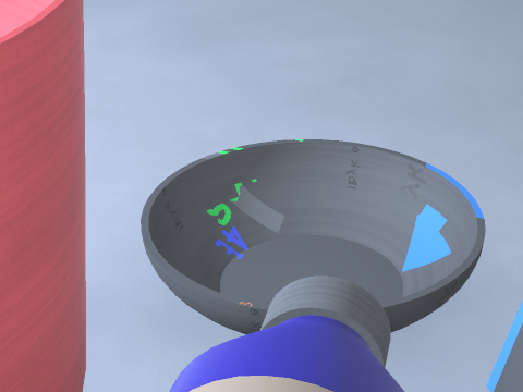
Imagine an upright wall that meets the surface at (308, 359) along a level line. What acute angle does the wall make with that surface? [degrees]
about 82 deg
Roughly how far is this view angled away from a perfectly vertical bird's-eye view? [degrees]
about 61 deg
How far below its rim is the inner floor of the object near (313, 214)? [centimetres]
about 2.3 centimetres
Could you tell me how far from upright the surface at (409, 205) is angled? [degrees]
about 40 deg
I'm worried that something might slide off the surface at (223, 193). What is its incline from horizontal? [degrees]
about 52 deg
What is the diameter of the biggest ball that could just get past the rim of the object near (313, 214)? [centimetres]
about 9.4 centimetres
